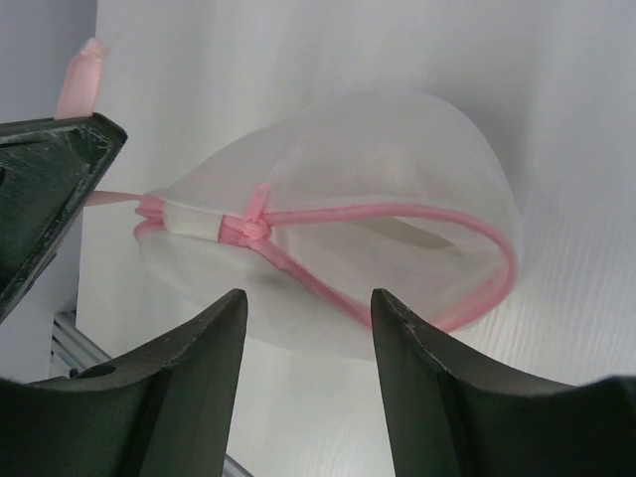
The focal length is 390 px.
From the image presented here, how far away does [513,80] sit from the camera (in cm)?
24.1

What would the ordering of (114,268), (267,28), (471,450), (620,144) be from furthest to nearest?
1. (114,268)
2. (267,28)
3. (620,144)
4. (471,450)

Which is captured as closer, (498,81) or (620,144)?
(620,144)

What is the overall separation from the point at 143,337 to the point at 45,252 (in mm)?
417

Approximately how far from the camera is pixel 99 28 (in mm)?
547

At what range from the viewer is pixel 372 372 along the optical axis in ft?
1.017

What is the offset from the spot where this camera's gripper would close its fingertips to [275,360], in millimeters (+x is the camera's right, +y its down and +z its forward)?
(-37, 93, 223)

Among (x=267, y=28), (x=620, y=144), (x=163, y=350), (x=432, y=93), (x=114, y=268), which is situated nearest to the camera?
(x=163, y=350)

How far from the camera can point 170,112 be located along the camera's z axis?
45.3 cm

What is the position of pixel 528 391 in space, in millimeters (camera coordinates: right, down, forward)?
(32, 23, 59)

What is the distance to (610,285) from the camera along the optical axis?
21.7cm

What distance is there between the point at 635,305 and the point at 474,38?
188 millimetres

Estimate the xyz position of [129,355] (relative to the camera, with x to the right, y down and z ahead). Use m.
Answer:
(-0.041, 0.025, 0.084)

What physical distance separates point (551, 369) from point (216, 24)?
0.425 metres

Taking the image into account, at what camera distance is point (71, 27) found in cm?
59.3

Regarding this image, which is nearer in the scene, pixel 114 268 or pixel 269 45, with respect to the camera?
pixel 269 45

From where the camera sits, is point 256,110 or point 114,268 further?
point 114,268

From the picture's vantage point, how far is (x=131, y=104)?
0.502 metres

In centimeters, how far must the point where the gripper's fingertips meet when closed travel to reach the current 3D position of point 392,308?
3.9

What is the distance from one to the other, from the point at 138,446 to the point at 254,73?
367mm

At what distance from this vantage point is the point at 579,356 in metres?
0.227

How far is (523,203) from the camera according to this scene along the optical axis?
0.241 meters

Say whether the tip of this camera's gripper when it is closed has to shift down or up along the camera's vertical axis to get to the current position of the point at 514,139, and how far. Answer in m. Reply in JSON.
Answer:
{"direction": "up", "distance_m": 0.084}

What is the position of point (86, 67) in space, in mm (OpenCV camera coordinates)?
(-69, -52, 115)

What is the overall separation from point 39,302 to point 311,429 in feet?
1.851

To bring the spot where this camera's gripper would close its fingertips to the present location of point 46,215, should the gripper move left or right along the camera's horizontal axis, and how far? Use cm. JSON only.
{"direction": "left", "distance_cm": 8.6}

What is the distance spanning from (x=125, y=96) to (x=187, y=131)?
0.147 m
